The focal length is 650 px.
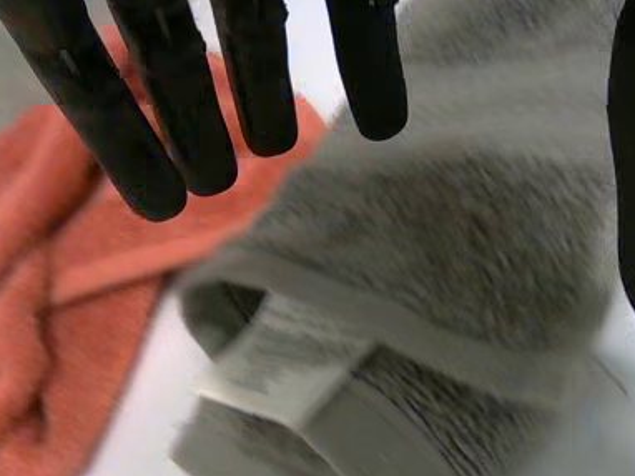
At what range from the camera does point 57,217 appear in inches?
11.72

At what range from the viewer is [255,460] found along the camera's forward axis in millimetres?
199

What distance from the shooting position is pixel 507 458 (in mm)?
146

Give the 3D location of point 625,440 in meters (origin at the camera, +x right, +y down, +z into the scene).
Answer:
(0.070, 0.046, 0.141)

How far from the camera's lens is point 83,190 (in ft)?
1.017

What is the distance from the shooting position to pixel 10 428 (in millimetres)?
248

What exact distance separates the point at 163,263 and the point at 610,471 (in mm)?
198

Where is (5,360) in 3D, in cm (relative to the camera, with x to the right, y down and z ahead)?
(-11.8, 4.7, 25.1)

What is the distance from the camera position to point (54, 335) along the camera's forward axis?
0.272 metres

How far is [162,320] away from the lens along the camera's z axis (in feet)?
0.910

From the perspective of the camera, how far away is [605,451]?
5.57 inches

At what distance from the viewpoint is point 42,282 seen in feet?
0.914

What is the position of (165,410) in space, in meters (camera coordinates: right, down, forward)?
(-0.057, 0.064, 0.243)

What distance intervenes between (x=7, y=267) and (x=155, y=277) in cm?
5.9

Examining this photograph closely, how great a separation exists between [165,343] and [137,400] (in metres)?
0.025

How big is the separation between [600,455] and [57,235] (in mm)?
240
